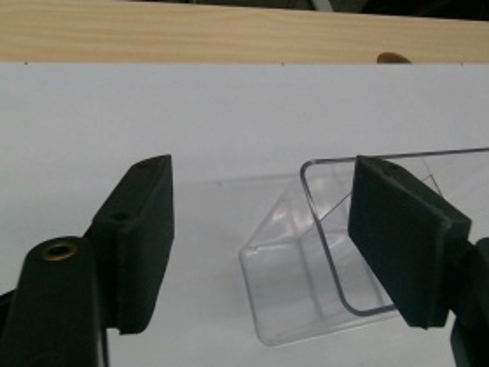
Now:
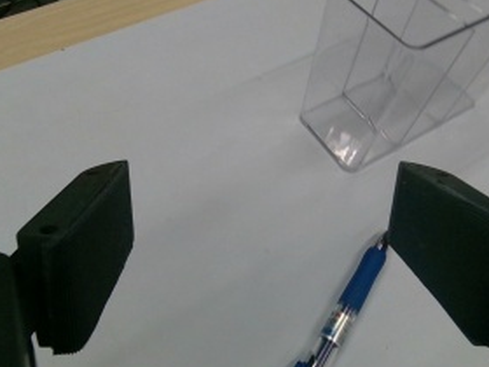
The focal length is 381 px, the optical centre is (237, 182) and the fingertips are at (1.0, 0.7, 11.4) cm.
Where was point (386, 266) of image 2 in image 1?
out of view
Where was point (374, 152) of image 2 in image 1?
[298, 329]
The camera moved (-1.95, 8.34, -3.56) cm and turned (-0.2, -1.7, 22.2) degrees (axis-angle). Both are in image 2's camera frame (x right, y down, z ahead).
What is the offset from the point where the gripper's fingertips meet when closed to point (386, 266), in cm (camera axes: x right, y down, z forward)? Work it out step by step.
In image 1: out of view, so can't triangulate
Depth ≈ 21.9 cm
Right of the camera = (x − centre x) × depth ÷ focal length = (386 − 237) × 21.9 ÷ 381 = 8.6 cm
Down from the camera = (y − centre y) × depth ÷ focal length = (266 − 182) × 21.9 ÷ 381 = 4.8 cm
From the fingertips = (right, down, depth) − fingertips = (8.6, 4.8, 21.9) − (1.0, 0.7, 11.4) = (7.6, 4.1, 10.5) cm
Would the fingertips close on that exact spot? no
